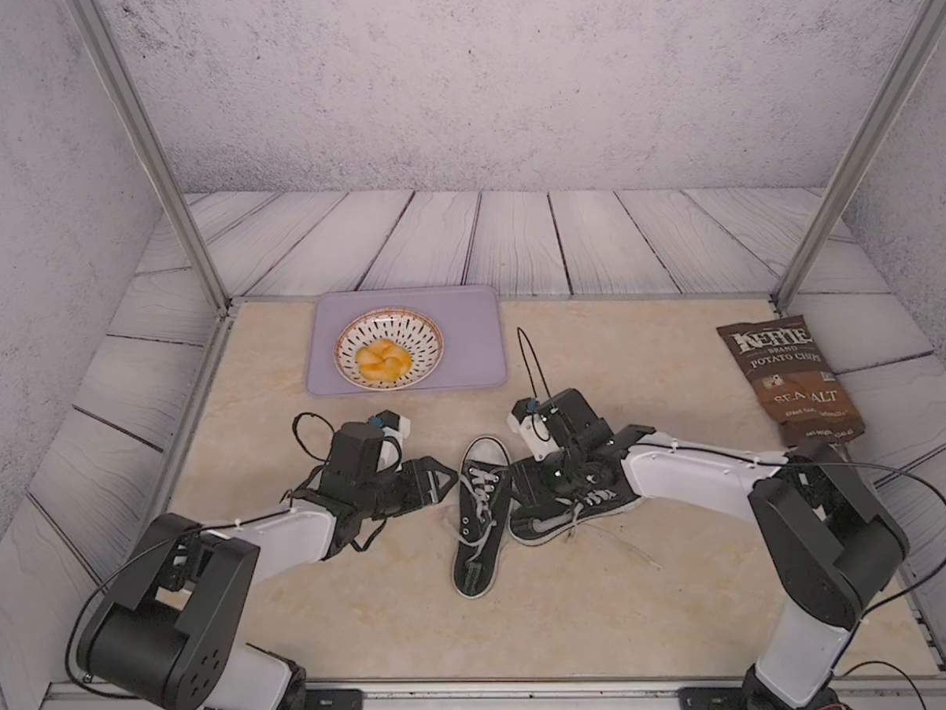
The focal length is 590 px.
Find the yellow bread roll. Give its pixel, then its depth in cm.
(380, 361), 108.2 cm
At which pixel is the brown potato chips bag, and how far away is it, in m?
(811, 410), 1.021 m
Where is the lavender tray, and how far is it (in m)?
(421, 336), 1.152 m
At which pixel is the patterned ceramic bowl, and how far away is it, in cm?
(380, 349), 110.6 cm
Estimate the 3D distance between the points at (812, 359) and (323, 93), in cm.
98.4
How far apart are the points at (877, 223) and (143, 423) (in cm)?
127.1
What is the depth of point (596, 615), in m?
0.835
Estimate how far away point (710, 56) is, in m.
0.899
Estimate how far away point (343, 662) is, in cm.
79.8
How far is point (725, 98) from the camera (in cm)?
95.0
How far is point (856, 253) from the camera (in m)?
1.030
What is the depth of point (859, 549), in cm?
49.5
